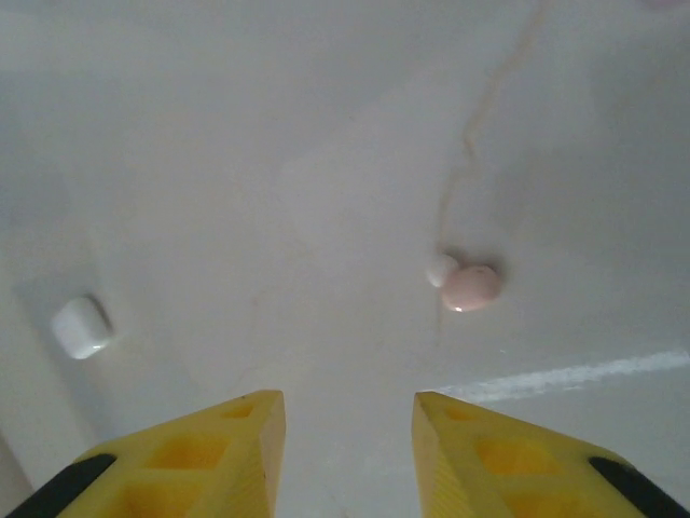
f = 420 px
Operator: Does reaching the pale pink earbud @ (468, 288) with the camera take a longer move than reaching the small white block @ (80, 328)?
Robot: no
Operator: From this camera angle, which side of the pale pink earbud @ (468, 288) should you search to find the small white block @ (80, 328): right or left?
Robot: left
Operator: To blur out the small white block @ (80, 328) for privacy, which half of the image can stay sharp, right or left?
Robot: right
